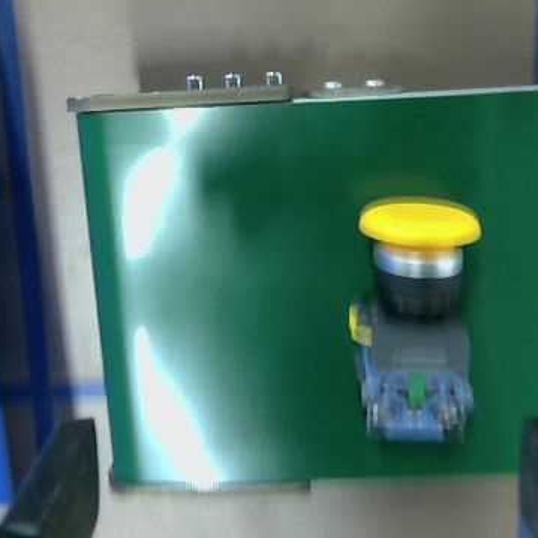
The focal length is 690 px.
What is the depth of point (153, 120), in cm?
24.8
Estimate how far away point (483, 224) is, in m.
0.25
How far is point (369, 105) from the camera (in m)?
0.24
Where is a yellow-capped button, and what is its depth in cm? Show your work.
Pixel: (415, 224)
Edges: (360, 221), (479, 227)
Size in pixels = √((479 − 360)² + (227 − 221)²) = 119 px
Physical size ≈ 4.2 cm
Depth = focal length × physical size / size in pixels = 690 × 4.2 / 119 = 24.4 cm
